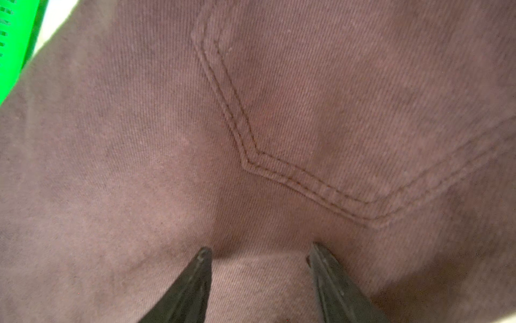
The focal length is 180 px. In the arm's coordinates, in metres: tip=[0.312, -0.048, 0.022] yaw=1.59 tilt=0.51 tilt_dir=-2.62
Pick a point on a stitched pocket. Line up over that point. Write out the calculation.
Stitched pocket: at (364, 94)
Going straight down, the gripper lands at: (262, 256)
Offset right in the image ≈ 0.046 m
Offset up in the image ≈ 0.077 m
Image right, in the arm's axes = (cos(yaw), sin(yaw)) = (cos(1.59), sin(1.59)) = (-0.019, 1.000)
Image up, in the arm's axes = (-sin(yaw), cos(yaw)) = (-1.000, -0.019)
Move = offset right × image right + offset up × image up = 0.046 × (-0.019, 1.000) + 0.077 × (-1.000, -0.019) = (-0.078, 0.045) m
Target = tip + move = (0.312, -0.048) + (-0.078, 0.045) = (0.234, -0.003) m
Distance to move = √((-0.078)² + 0.045²) = 0.090 m
Lined up to begin with (within 0.02 m)? 0.090 ≥ 0.02, so no
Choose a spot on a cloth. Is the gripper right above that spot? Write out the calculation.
Cloth: at (246, 128)
Going straight down, the gripper lands at: (262, 256)
Offset right in the image ≈ -0.007 m
Offset up in the image ≈ 0.065 m
Image right, in the arm's axes = (cos(yaw), sin(yaw)) = (cos(1.59), sin(1.59)) = (-0.019, 1.000)
Image up, in the arm's axes = (-sin(yaw), cos(yaw)) = (-1.000, -0.019)
Move = offset right × image right + offset up × image up = -0.007 × (-0.019, 1.000) + 0.065 × (-1.000, -0.019) = (-0.065, -0.008) m
Target = tip + move = (0.312, -0.048) + (-0.065, -0.008) = (0.247, -0.056) m
Distance to move = √((-0.065)² + (-0.008)²) = 0.065 m
Lined up (within 0.02 m)? 0.065 ≥ 0.02, so no
